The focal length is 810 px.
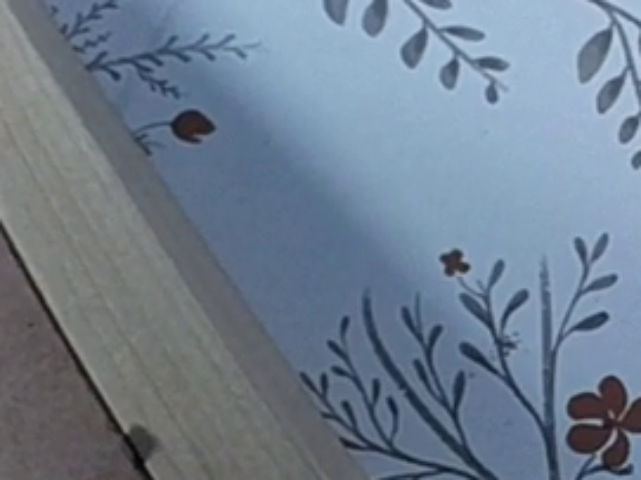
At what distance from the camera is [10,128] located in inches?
4.31

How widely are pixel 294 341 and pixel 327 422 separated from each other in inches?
0.52

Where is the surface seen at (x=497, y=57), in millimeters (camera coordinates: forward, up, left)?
(123, 29, -28)

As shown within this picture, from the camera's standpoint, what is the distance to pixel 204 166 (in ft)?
0.422

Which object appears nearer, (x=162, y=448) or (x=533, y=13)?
(x=162, y=448)

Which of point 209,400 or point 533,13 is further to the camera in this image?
point 533,13

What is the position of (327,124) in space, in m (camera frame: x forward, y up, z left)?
(0.126, 0.018, -0.001)

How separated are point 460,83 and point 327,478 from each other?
0.209ft

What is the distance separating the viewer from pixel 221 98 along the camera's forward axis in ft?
0.428

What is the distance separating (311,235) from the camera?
0.405 feet

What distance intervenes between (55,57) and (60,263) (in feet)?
0.117

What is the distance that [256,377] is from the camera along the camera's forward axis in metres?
0.101

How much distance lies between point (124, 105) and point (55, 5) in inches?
1.06

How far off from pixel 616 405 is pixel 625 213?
2.8cm

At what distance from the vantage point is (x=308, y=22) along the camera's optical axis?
0.425ft

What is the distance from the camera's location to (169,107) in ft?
0.433

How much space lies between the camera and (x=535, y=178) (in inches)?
4.65

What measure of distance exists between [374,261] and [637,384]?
0.142 ft

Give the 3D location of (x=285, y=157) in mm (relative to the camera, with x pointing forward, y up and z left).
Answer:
(126, 13, 6)

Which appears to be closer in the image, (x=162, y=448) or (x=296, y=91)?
(x=162, y=448)

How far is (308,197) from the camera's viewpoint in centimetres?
12.4
